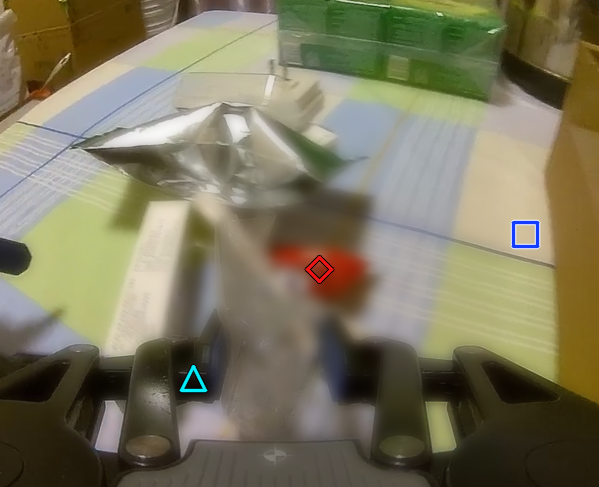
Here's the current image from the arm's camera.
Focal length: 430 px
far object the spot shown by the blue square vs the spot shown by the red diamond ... spot shown by the blue square
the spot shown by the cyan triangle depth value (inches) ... 3.6
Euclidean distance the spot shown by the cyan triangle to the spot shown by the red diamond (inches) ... 6.1
